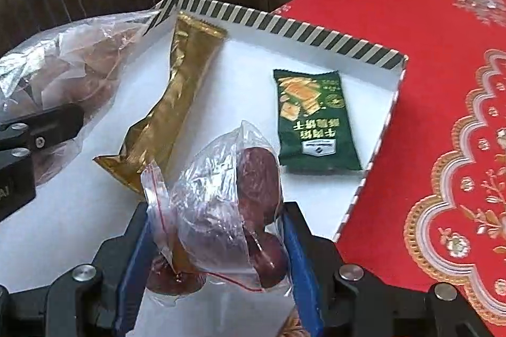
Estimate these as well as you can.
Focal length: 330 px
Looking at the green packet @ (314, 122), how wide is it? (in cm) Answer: 4.8 centimetres
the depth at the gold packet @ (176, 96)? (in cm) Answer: 21.0 centimetres
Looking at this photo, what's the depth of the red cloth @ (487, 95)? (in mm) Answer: 218 millimetres
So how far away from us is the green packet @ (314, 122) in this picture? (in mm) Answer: 207 millimetres
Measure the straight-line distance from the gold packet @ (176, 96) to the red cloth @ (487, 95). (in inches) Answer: 10.5 inches
